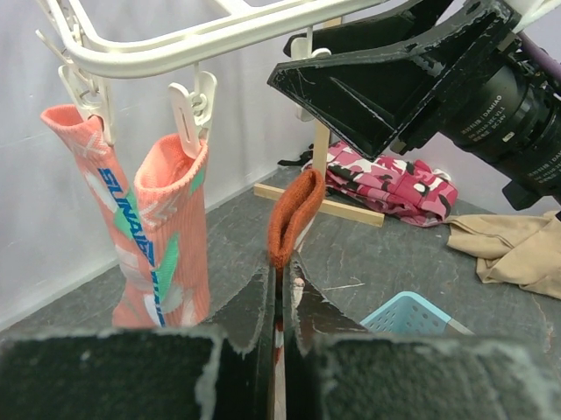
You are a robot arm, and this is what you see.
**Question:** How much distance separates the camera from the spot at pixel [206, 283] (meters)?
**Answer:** about 0.345 meters

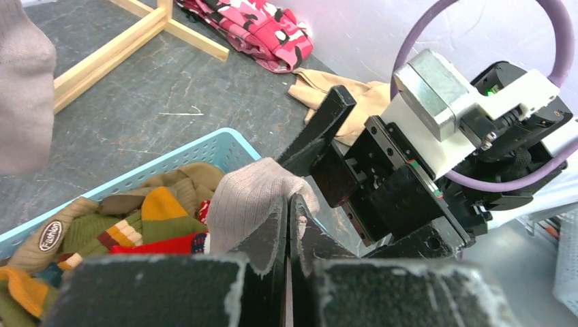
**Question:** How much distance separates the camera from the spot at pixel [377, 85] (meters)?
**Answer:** about 0.595 meters

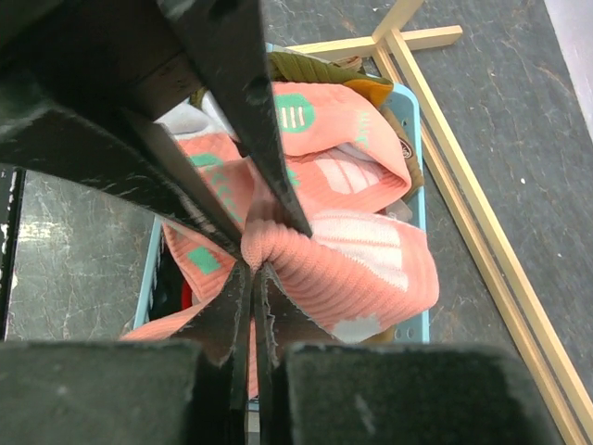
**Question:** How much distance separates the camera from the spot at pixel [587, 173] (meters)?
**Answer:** about 0.578 meters

